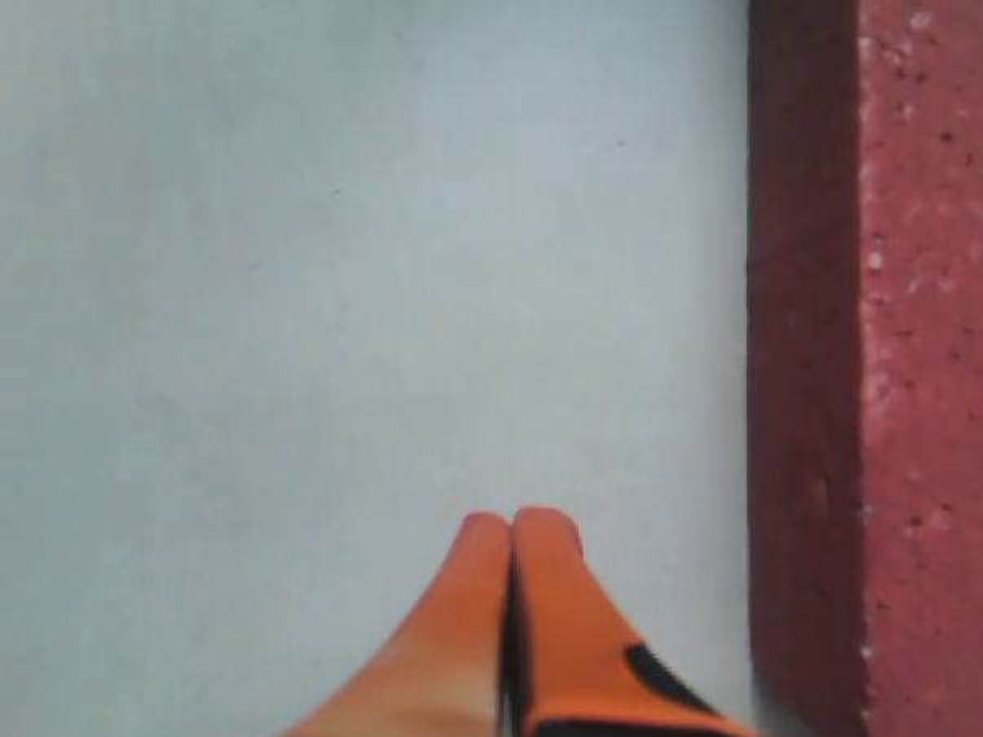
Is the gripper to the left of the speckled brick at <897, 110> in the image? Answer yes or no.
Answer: yes
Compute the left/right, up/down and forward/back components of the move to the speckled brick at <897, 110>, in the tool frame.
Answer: right 5.5 centimeters, up 6.4 centimeters, forward 2.0 centimeters
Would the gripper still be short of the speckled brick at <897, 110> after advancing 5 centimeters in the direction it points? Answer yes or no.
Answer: no
